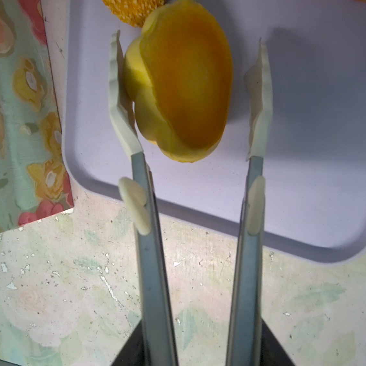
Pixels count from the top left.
Question: how much to nudge the hand left or right for the tray seen at column 351, row 167
Answer in a sentence.
Answer: The arm's lateral step to align the jaws with the tray seen at column 351, row 167 is 118 millimeters right.

Question: How far away along the pointing direction is the tray seen at column 351, row 167 from the gripper fingertips? Answer in a sentence.
Answer: Looking down the gripper's axis, the fingertips are behind the tray seen at column 351, row 167 by 95 millimeters.

Question: My hand camera: how far up or down to the tray seen at column 351, row 167 from my aim? Answer in a sentence.
Answer: In the eye-in-hand camera, the up/down gap between the gripper's aim and the tray seen at column 351, row 167 is 36 millimeters up.

